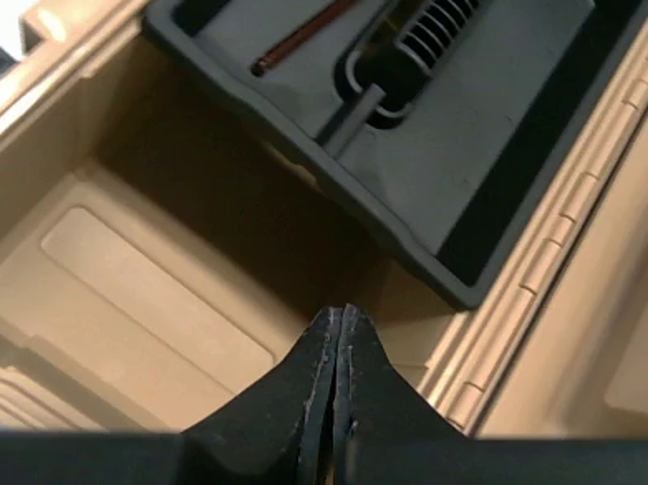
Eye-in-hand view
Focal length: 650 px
Estimate the distance that separates the spot at pixel (252, 408) and the spot at pixel (527, 57).
A. 4 inches
B. 27 inches
C. 8 inches
D. 15 inches
D
Between the spot at pixel (587, 270) and the spot at pixel (91, 272), what's closest to the camera?
A. the spot at pixel (587, 270)
B. the spot at pixel (91, 272)
A
Of the spot at pixel (146, 265) and the spot at pixel (252, 408), which sits deeper in the scene?
A. the spot at pixel (252, 408)
B. the spot at pixel (146, 265)
B
Give the depth of the spot at pixel (131, 239) relative to the camera.
A. 5 inches
B. 9 inches
C. 2 inches
D. 17 inches
D
I'm wondering how far the spot at pixel (131, 239) is from the spot at pixel (587, 270).
A. 16 inches
B. 11 inches
C. 23 inches
B
Let me know the depth of the spot at pixel (527, 57).
A. 33 inches
B. 16 inches
B
What distance separates the spot at pixel (292, 209) from the camera?
A. 9 inches
B. 18 inches
B
